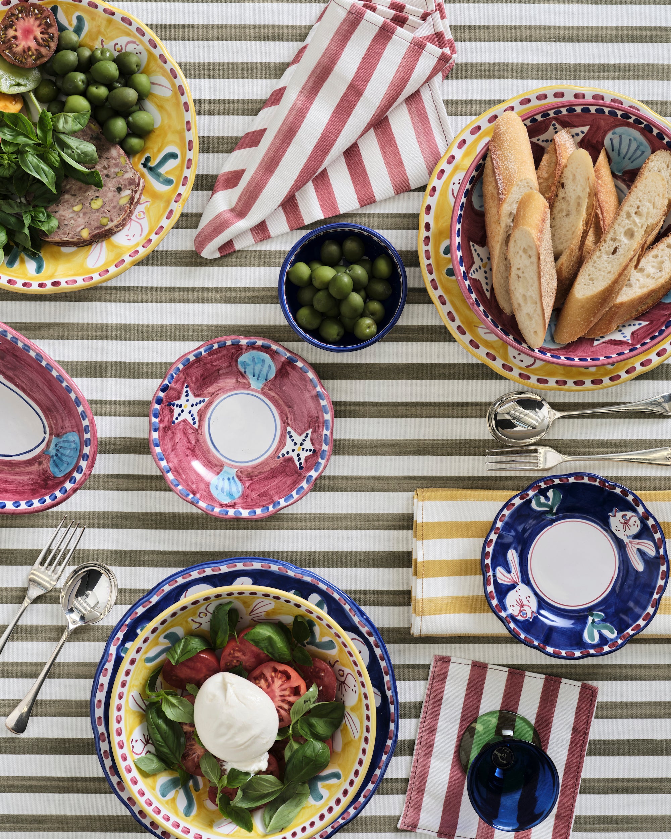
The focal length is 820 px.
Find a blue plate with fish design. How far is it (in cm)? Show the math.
Location: (574, 564)
Opposite edges: (485, 588), (665, 543)
Size in pixels = sqrt((665 - 485)**2 + (588 - 543)**2) = 186 px
Actual size ~ 17.6 cm
Distance from the camera = focal length * actual size / size in pixels = 820 * 17.6 / 186 = 77.6 cm
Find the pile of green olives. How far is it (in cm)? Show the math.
Location: (99, 90)
Opposite edges: (52, 56), (153, 128)
Size in pixels = sqrt((153 - 52)**2 + (128 - 56)**2) = 124 px
Actual size ~ 11.2 cm
Distance from the camera = focal length * actual size / size in pixels = 820 * 11.2 / 124 = 74.1 cm
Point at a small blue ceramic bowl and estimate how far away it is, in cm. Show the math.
Location: (371, 252)
Opposite edges: (279, 274), (407, 289)
Size in pixels = sqrt((407 - 279)**2 + (289 - 274)**2) = 129 px
Actual size ~ 11.7 cm
Distance from the camera = focal length * actual size / size in pixels = 820 * 11.7 / 129 = 74.4 cm
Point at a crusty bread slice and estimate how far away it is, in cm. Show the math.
Location: (506, 195)
Opposite edges: (501, 307), (511, 111)
Size in pixels = sqrt((511 - 501)**2 + (307 - 111)**2) = 196 px
Actual size ~ 16.1 cm
Distance from the camera = focal length * actual size / size in pixels = 820 * 16.1 / 196 = 67.4 cm
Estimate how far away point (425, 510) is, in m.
0.779
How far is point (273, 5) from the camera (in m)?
0.767
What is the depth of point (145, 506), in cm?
79.4
